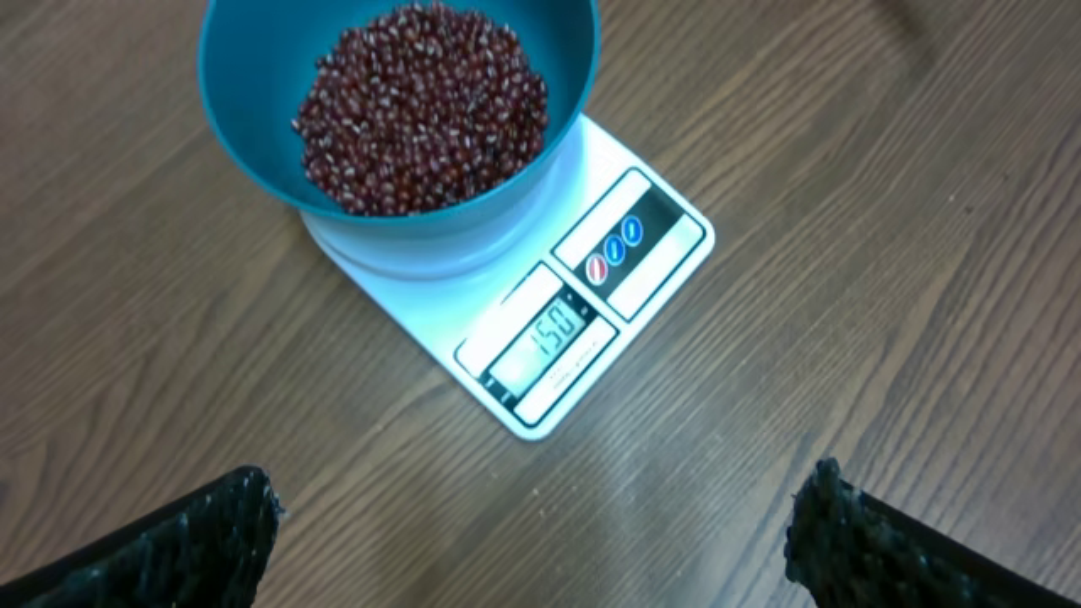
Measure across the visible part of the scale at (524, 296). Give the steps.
Actual span: about 14.9 cm
Edges: (413, 336), (605, 134)
Apparent span = sqrt((605 - 413)^2 + (336 - 134)^2) = 279 px
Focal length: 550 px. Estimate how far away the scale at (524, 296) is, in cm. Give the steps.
Distance from the camera = focal length * actual span / apparent span = 550 * 14.9 / 279 = 29.4 cm
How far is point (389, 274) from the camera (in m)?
0.275
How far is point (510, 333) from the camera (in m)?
0.277
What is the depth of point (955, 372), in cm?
28.7
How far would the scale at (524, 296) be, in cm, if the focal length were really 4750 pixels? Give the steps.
Distance from the camera = focal length * actual span / apparent span = 4750 * 14.9 / 279 = 253.7 cm
